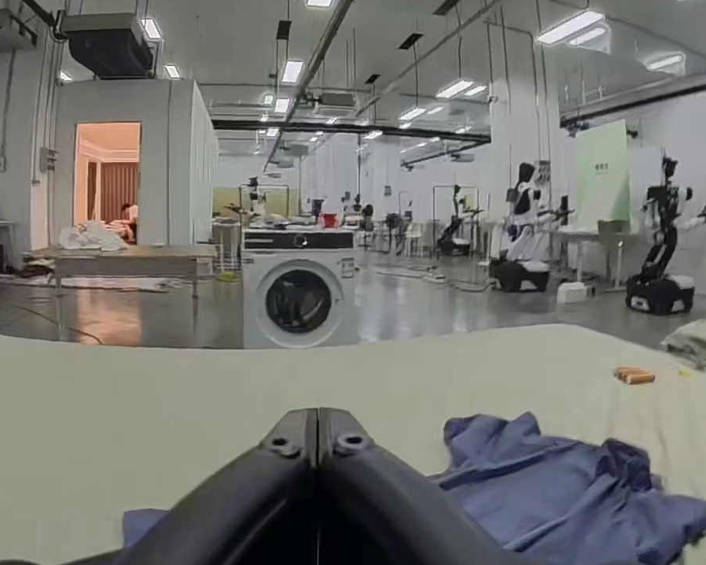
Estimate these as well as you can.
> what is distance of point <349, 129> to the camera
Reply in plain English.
From the lens, point <349, 129> is about 858.7 centimetres away.
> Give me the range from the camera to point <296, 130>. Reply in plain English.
Looking through the camera, point <296, 130> is about 829.8 centimetres away.
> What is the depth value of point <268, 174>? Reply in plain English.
Looking through the camera, point <268, 174> is about 850.4 centimetres away.
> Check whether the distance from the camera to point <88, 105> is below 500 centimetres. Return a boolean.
False
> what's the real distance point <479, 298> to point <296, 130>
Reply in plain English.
A string stretched from point <479, 298> to point <296, 130> would measure 526.1 centimetres.
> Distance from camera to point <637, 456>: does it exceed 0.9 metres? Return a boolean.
False
